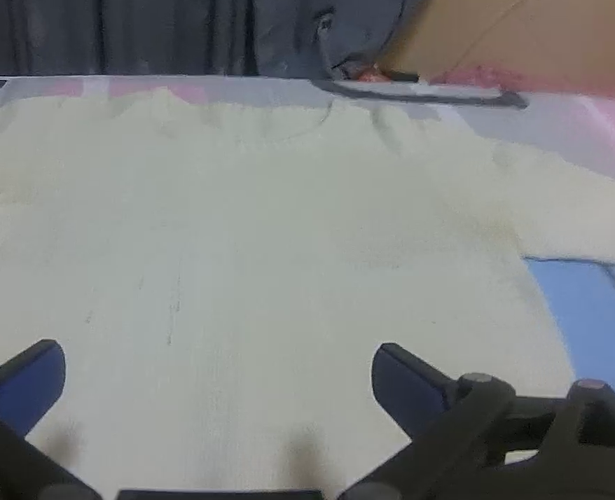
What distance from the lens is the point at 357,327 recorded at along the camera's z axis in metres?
0.27

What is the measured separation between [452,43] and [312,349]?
1.29m

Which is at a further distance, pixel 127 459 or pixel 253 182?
pixel 253 182

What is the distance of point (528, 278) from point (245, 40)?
1073mm

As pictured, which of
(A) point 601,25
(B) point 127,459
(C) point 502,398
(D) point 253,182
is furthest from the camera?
(A) point 601,25

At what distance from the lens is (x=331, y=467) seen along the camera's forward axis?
0.678 feet

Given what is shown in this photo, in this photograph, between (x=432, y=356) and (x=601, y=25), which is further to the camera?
(x=601, y=25)

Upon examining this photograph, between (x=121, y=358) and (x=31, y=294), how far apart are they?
0.218ft

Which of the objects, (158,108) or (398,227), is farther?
(158,108)

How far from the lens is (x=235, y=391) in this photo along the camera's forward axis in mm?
228

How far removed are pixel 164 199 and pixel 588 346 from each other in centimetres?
27.8

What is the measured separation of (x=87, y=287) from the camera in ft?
0.85

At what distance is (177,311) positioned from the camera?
0.26 meters

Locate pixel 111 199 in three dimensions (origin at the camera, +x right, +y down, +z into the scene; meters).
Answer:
(-0.123, -0.031, 0.313)

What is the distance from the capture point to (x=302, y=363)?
0.807 feet

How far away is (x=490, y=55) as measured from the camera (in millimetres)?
1356

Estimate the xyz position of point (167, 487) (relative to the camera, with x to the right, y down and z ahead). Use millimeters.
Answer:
(-53, 95, 188)

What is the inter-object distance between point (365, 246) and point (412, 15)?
3.398ft

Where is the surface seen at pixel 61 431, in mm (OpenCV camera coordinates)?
(-102, 79, 196)

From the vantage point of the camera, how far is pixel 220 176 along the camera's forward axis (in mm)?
346

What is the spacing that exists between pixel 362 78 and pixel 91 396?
1.15 m

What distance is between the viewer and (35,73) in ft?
3.65

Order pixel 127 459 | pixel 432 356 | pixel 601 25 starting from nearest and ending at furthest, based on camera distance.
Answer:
pixel 127 459 → pixel 432 356 → pixel 601 25
